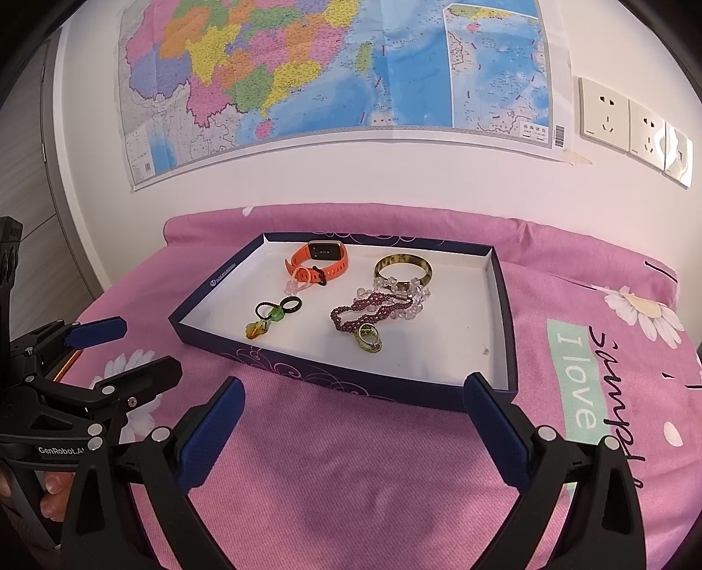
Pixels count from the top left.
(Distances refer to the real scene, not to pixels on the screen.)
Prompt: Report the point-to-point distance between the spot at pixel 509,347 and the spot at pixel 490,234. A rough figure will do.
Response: That's roughly 8 inches.

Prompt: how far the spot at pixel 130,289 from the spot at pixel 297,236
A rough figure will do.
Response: About 12 inches, straight-line.

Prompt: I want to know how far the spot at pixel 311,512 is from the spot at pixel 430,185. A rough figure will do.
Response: About 15 inches, straight-line.

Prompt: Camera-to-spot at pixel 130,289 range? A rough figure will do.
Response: Roughly 13 inches.

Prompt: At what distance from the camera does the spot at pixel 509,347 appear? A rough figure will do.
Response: I'd estimate 7 inches.

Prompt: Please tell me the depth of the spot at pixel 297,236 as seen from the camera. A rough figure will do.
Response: Close to 13 inches.

